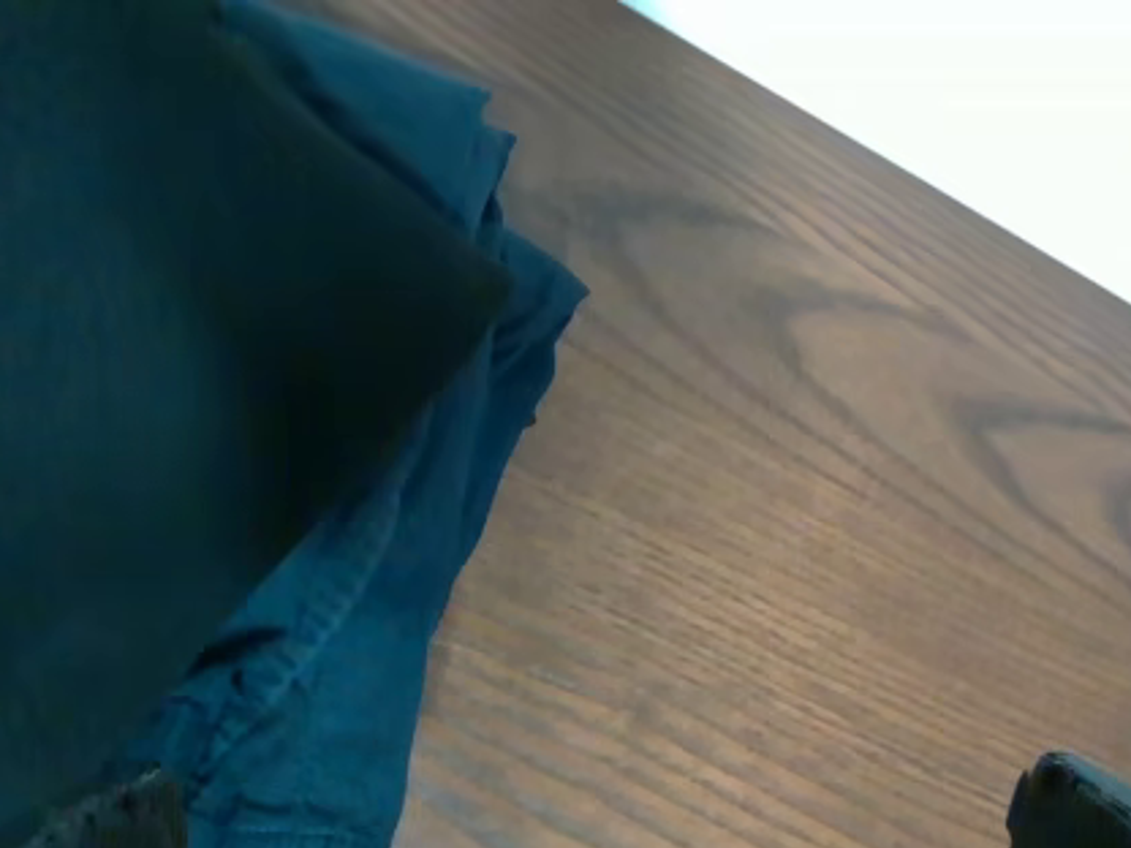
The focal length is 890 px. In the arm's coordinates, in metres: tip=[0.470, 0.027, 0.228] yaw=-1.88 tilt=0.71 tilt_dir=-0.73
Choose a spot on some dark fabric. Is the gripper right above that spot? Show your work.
Dark fabric: pixel (91, 284)
Going straight down, the gripper lands at: (408, 708)
Offset right in the image ≈ -0.077 m
Offset up in the image ≈ 0.089 m
Image right, in the arm's axes = (cos(yaw), sin(yaw)) = (cos(-1.88), sin(-1.88)) = (-0.304, -0.953)
Image up, in the arm's axes = (-sin(yaw), cos(yaw)) = (0.953, -0.304)
Move = offset right · image right + offset up · image up = -0.077 · (-0.304, -0.953) + 0.089 · (0.953, -0.304) = (0.108, 0.046) m
Target = tip + move = (0.470, 0.027) + (0.108, 0.046) = (0.578, 0.073) m
Length of the move = √(0.108² + 0.046²) = 0.117 m
Lined up (within 0.02 m)? 0.117 ≥ 0.02, so no
